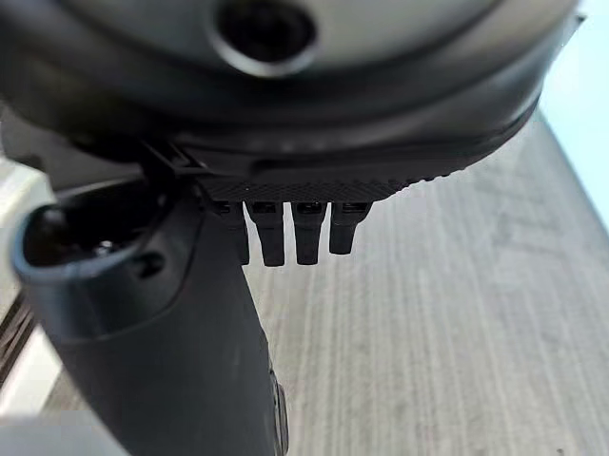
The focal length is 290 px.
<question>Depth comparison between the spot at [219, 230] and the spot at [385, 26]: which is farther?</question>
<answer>The spot at [219, 230] lies farther out.</answer>
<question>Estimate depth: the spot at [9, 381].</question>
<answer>Approximately 44 centimeters.</answer>
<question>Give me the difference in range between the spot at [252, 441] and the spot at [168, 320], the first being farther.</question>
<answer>Just about 3 centimeters.</answer>
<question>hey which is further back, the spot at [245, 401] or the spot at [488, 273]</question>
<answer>The spot at [488, 273] sits farther back.</answer>
